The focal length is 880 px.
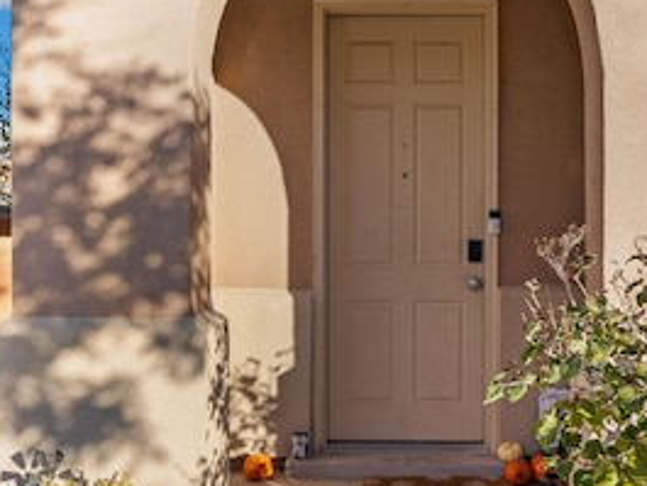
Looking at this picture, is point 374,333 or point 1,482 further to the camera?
point 374,333

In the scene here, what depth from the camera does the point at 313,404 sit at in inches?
224

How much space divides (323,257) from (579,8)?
8.15ft

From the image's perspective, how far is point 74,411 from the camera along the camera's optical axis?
12.7 ft

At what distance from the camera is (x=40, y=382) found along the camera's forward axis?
3900mm

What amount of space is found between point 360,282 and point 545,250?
2721mm

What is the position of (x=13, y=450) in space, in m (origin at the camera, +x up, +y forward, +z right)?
(-0.89, 3.91, -1.31)

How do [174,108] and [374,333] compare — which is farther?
[374,333]

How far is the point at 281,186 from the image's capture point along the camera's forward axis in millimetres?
5741

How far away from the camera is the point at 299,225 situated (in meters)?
5.74

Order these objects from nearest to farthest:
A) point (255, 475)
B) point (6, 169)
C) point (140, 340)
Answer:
point (140, 340)
point (255, 475)
point (6, 169)

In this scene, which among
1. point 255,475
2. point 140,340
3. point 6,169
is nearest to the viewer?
point 140,340

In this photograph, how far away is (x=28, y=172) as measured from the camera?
398 centimetres

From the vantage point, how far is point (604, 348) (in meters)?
2.00

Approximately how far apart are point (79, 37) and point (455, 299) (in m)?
2.96

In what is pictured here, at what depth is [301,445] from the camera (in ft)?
18.4

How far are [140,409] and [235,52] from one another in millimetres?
2749

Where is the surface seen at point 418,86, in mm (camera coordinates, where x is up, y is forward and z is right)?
(1039, 5825, 639)

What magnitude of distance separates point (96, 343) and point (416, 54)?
3.02m

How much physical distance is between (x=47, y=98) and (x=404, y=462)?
3.06 metres

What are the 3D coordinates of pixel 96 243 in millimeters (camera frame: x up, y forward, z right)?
(0, 3935, -977)

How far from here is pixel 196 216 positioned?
4007 mm

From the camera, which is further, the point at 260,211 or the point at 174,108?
the point at 260,211
